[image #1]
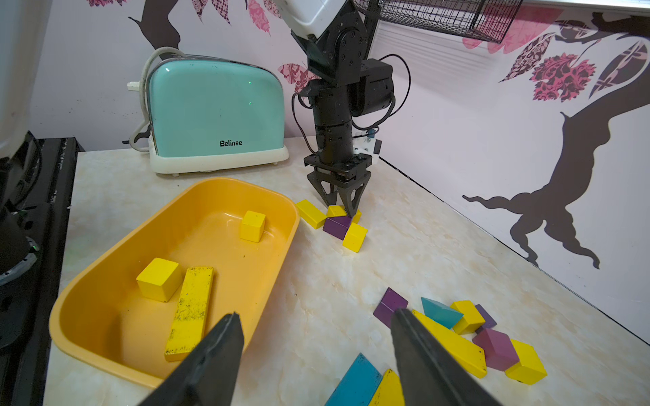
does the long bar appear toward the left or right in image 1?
right
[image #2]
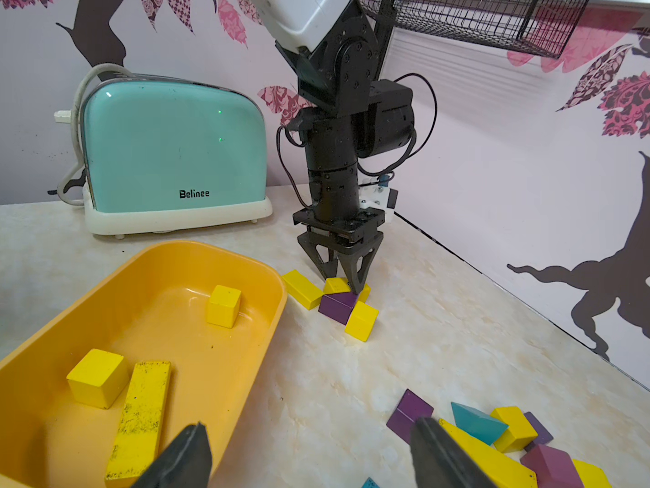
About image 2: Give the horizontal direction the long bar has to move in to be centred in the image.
left
